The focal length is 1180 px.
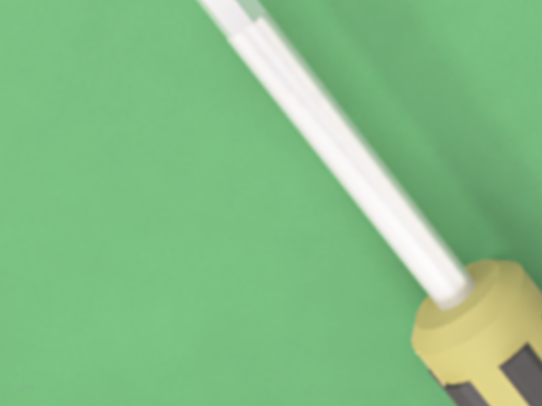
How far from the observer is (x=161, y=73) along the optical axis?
0.21 metres

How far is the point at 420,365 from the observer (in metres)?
0.23

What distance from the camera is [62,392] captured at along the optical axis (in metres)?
0.24

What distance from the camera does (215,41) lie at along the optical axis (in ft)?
0.68

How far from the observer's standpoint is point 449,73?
0.665ft

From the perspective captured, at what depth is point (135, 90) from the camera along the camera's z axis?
21.2 cm

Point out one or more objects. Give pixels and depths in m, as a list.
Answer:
- screwdriver (477, 319): 0.195 m

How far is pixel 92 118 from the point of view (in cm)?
21.5
